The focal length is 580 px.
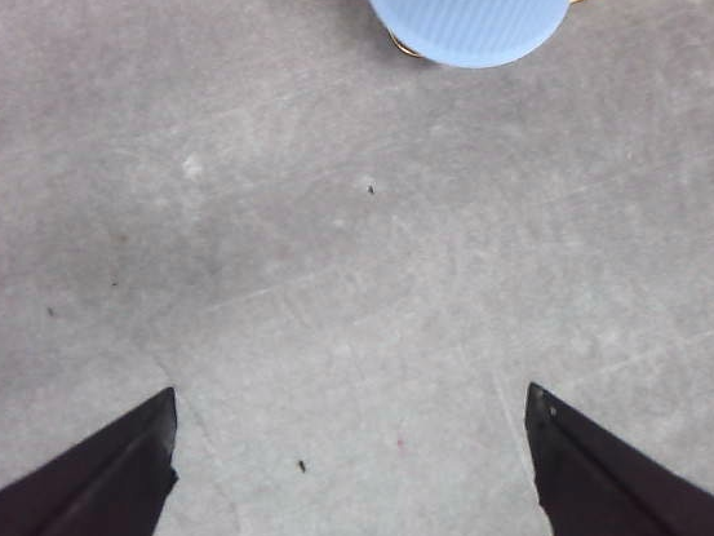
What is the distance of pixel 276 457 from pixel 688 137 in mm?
241

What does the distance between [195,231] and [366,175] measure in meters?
0.080

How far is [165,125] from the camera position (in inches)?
10.29

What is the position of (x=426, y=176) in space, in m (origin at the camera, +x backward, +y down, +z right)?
(-0.269, -0.042, 0.032)

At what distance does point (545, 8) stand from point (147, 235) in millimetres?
182

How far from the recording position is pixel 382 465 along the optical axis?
0.842ft

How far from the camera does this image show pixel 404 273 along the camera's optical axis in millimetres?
265

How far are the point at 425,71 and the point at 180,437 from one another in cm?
19.7

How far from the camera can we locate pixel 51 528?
7.9 cm

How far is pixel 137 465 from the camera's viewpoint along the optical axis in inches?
4.03

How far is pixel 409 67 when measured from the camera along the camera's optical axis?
0.897 ft

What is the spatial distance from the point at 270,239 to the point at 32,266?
3.98 inches

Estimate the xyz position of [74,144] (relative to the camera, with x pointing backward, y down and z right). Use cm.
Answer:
(-25.7, -5.4, -12.4)

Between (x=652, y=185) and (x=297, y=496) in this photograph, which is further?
(x=652, y=185)

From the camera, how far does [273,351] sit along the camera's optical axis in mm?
257

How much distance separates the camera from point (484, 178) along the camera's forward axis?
272mm

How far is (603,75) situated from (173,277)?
0.220 metres

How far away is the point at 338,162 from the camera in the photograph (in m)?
0.267

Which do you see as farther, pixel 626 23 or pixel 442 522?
pixel 626 23

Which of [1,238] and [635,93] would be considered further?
[635,93]

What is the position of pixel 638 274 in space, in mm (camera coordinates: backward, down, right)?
(-274, 3, 130)
